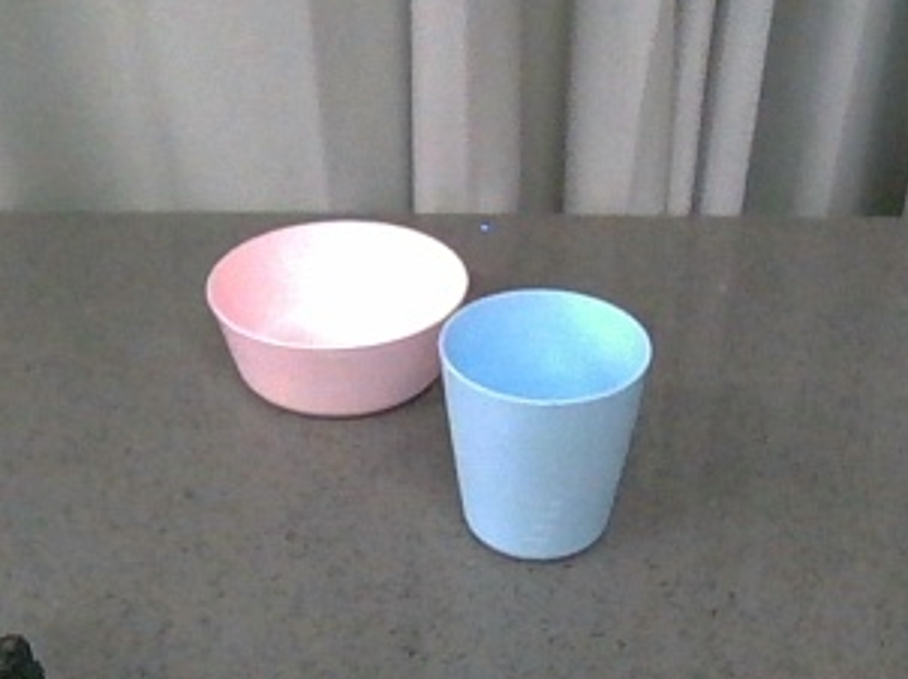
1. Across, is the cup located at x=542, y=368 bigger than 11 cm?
No.
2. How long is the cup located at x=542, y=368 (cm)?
10.5 cm.
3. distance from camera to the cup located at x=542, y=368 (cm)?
47.9 cm.
